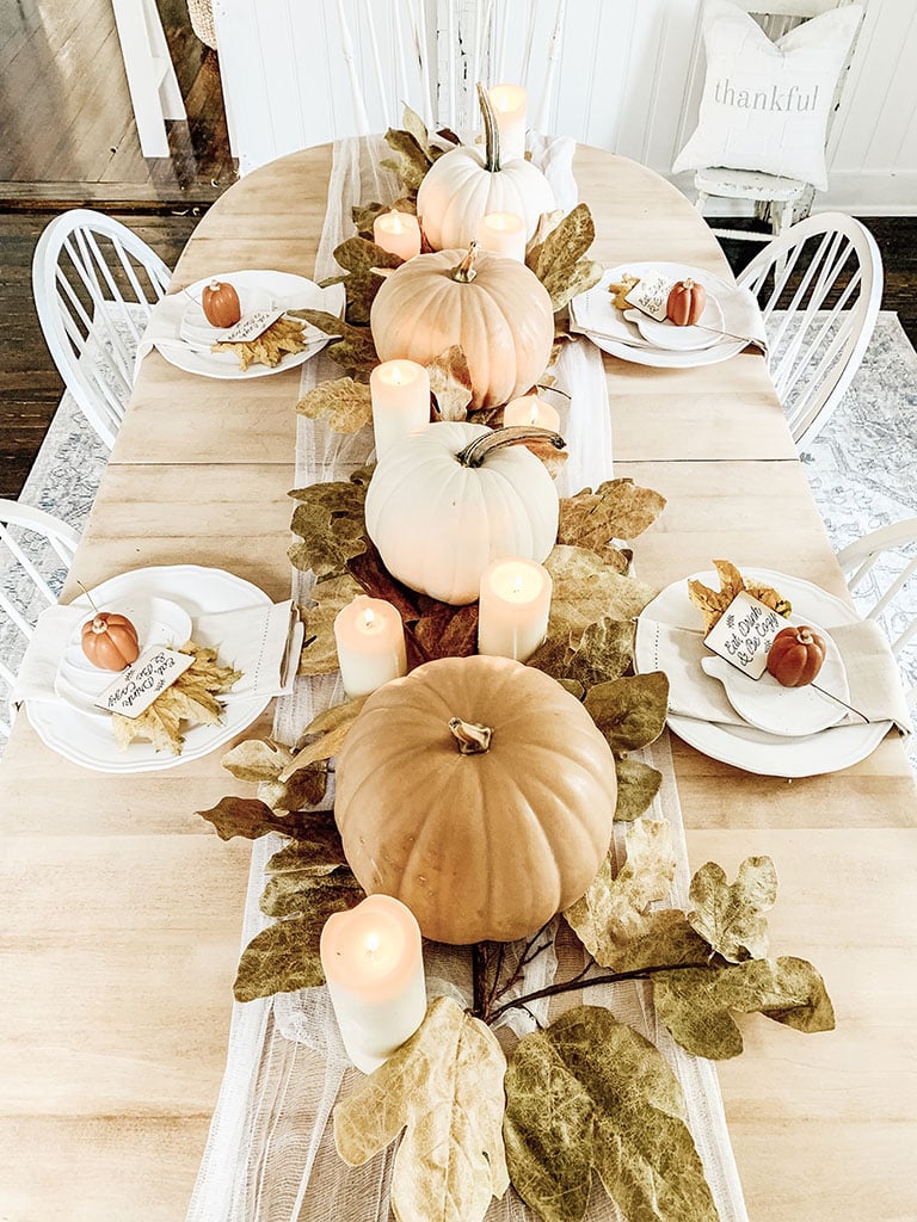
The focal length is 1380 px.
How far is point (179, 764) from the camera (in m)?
1.406
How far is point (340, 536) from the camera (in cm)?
156.3
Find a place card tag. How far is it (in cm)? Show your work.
Position in the image: (145, 680)
Endpoints: (105, 709), (192, 654)
Span in pixels = √((192 − 105)² + (709 − 654)²) = 103 px
Real span ≈ 10.7 cm
Depth = focal length × real span ÷ span in pixels = 1380 × 10.7 ÷ 103 = 143.4 cm
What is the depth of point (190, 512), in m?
1.692
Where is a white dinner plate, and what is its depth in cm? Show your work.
Position in the image: (750, 739)
Endpoints: (683, 576), (823, 772)
Span in pixels = √((823 − 683)² + (772 − 576)²) = 241 px
Real span ≈ 24.4 cm
Depth = focal length × real span ÷ span in pixels = 1380 × 24.4 ÷ 241 = 139.7 cm
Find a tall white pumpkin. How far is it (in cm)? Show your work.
Position in the image: (459, 507)
Endpoints: (370, 537), (549, 475)
Span in pixels = √((549 − 370)² + (537 − 475)²) = 189 px
Real span ≈ 19.2 cm
Depth = focal length × real span ÷ span in pixels = 1380 × 19.2 ÷ 189 = 140.2 cm
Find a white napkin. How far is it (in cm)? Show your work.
Position in the image: (219, 630)
Endpoints: (23, 658), (300, 646)
Span in pixels = √((300 − 23)² + (658 − 646)²) = 277 px
Real span ≈ 30.0 cm
Depth = focal length × real span ÷ span in pixels = 1380 × 30.0 ÷ 277 = 149.5 cm
